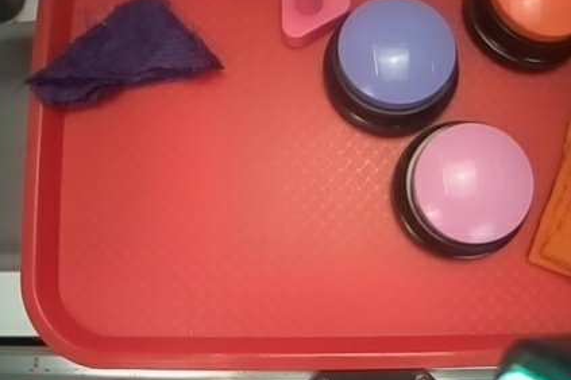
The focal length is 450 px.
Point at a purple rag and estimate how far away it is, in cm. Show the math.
Location: (120, 49)
Opposite edges: (37, 71), (192, 30)
Span in the image = √((192 − 37)² + (71 − 30)²) = 160 px
True span ≈ 10.4 cm
Depth = focal length × true span ÷ span in the image = 450 × 10.4 ÷ 160 = 29.2 cm
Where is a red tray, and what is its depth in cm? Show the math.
Location: (222, 271)
Opposite edges: (27, 145), (562, 145)
Span in the image = 562 − 27 = 535 px
True span ≈ 34.6 cm
Depth = focal length × true span ÷ span in the image = 450 × 34.6 ÷ 535 = 29.1 cm
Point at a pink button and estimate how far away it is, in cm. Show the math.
Location: (470, 185)
Opposite edges: (470, 123), (470, 256)
Span in the image = 256 − 123 = 133 px
True span ≈ 7.9 cm
Depth = focal length × true span ÷ span in the image = 450 × 7.9 ÷ 133 = 26.7 cm
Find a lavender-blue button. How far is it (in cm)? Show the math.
Location: (396, 53)
Opposite edges: (336, 56), (456, 56)
Span in the image = 456 − 336 = 120 px
True span ≈ 7.2 cm
Depth = focal length × true span ÷ span in the image = 450 × 7.2 ÷ 120 = 27.0 cm
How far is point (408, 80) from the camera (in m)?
0.26
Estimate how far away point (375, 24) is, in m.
0.26
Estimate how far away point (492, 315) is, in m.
0.29
